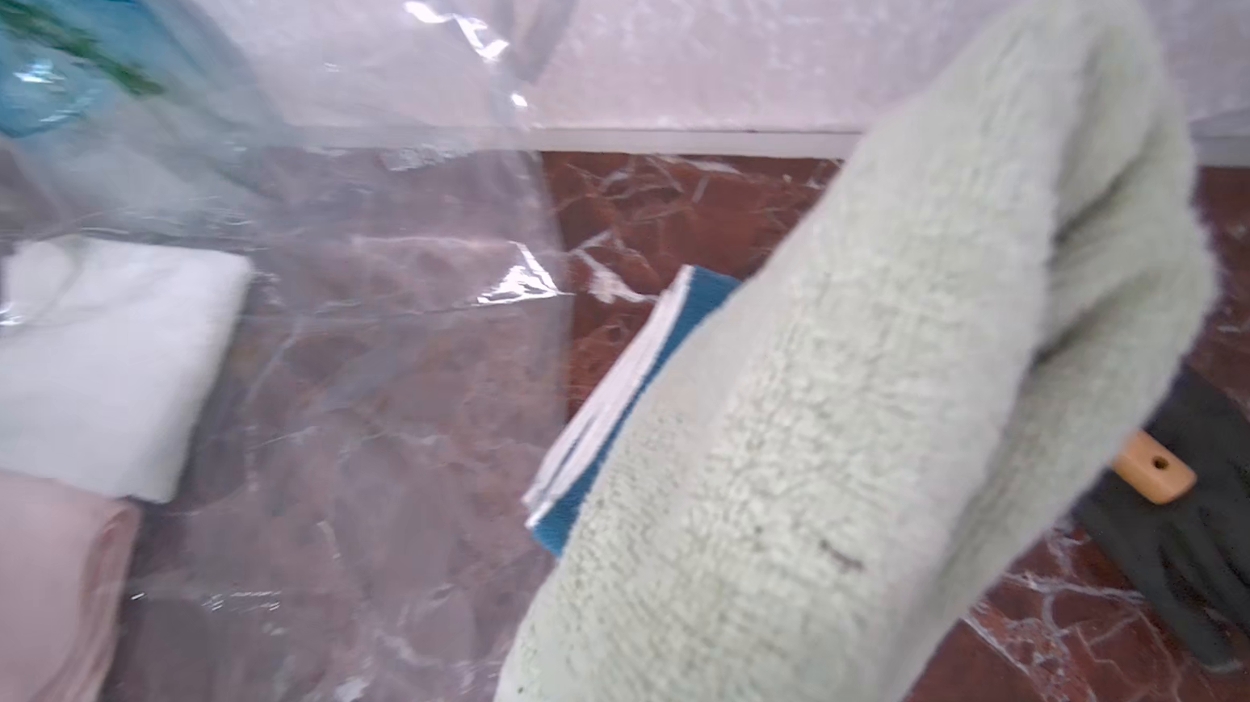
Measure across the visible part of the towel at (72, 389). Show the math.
True span ≈ 17.3 cm
Edges: (42, 478), (124, 242)
Apparent span = √((124 − 42)² + (478 − 242)²) = 250 px
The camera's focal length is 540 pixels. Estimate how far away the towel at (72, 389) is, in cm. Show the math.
Distance from the camera = focal length × true span / apparent span = 540 × 17.3 / 250 = 37.4 cm
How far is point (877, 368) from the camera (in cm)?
6.3
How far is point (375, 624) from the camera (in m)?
0.350
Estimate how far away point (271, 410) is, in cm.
39.6
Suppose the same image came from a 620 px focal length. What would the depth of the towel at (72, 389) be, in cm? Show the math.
Distance from the camera = focal length × true span / apparent span = 620 × 17.3 / 250 = 42.9 cm
